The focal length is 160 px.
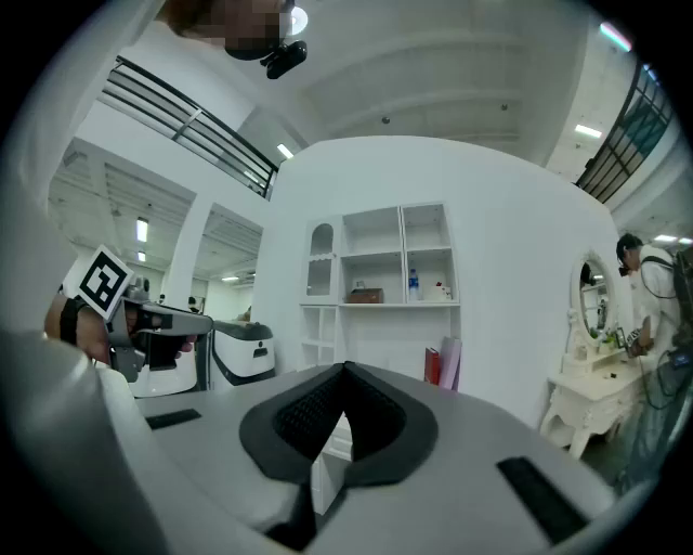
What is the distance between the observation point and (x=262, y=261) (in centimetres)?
196.1

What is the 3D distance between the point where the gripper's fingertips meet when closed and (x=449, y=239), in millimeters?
986

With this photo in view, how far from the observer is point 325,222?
117.6 cm

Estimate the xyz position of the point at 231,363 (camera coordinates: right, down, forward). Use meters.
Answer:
(-0.872, 0.640, 1.001)

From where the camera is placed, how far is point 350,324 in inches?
45.49

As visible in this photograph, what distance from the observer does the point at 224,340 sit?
105.1 centimetres

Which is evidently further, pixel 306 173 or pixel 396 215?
pixel 306 173

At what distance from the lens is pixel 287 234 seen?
1825 millimetres

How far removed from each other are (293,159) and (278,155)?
3.583 feet

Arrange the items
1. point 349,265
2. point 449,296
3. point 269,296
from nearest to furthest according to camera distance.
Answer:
point 449,296 < point 349,265 < point 269,296

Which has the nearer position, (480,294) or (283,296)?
(480,294)

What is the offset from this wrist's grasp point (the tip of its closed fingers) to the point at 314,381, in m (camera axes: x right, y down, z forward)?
(-0.012, 0.006, -0.022)

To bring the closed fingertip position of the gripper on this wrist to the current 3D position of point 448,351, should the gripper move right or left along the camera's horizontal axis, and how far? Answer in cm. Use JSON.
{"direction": "right", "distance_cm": 53.6}

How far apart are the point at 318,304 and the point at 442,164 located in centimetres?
159.9

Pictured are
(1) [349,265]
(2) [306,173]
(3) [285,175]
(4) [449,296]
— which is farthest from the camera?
(3) [285,175]

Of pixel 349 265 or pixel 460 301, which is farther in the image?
pixel 349 265

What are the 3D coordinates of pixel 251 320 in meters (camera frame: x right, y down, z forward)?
(-1.171, 0.511, 1.818)

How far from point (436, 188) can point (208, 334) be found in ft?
7.399

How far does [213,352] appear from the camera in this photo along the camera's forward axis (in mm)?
1025

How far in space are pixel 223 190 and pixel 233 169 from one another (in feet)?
2.480

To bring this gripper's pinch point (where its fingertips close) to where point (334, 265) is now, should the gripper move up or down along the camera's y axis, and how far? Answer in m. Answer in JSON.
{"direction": "up", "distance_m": 0.142}

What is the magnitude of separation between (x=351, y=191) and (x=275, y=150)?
9.881 feet

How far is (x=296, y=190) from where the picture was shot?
200.7 cm

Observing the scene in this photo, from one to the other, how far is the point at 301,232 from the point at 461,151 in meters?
1.838

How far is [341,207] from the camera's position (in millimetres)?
1519

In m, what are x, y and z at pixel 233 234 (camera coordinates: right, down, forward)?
(-1.942, -0.754, 2.425)

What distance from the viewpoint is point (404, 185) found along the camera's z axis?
1280 millimetres
